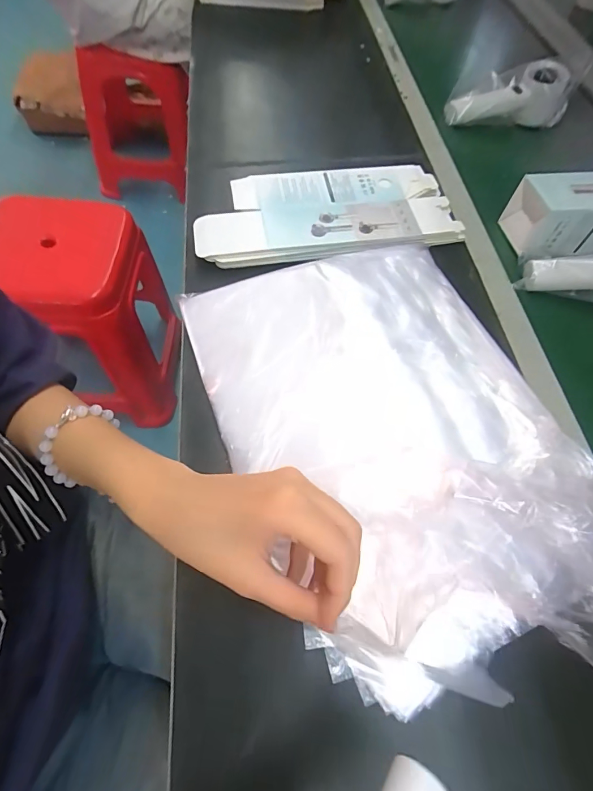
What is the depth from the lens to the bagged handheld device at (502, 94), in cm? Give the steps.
Opposite edges: (451, 93), (571, 93)
Actual size across the line of sight ≈ 17.2 cm
Size in the image = 571 − 451 = 120 px
Focal length ≈ 400 px
Distance from the camera = focal length × actual size / size in the image = 400 × 17.2 / 120 = 57.3 cm
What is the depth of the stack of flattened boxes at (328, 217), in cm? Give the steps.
Opposite edges: (192, 228), (449, 201)
Actual size across the line of sight ≈ 28.4 cm
Size in the image = √((449 − 192)² + (228 − 201)²) = 258 px
Distance from the camera = focal length × actual size / size in the image = 400 × 28.4 / 258 = 44.0 cm
